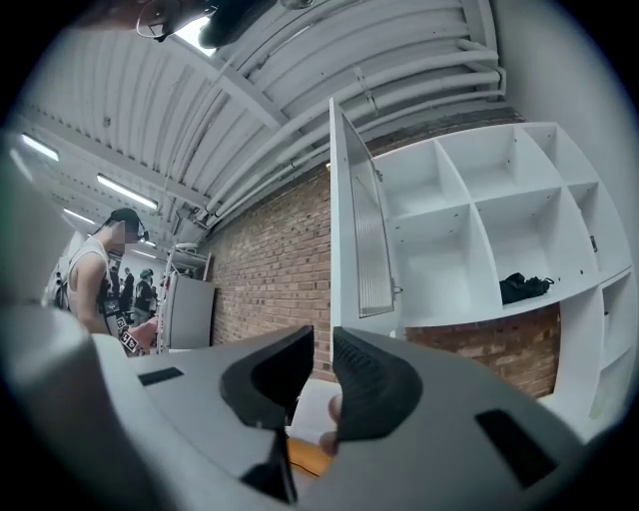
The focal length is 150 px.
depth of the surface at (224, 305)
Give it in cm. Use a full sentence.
From the viewpoint of this photo, the surface at (224, 305) is 154.0 cm away.
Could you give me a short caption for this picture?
A gripper reaches out in front of white shelving in a brick-walled room, with people off to the left.
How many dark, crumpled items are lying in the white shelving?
Just one.
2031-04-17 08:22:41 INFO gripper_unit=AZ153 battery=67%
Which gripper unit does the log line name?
The log line names gripper unit AZ153.
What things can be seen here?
In view are a gripper, white shelves, an open cabinet door, a brick wall, ceiling pipes, strip lights, a dark item on a shelf and several people.
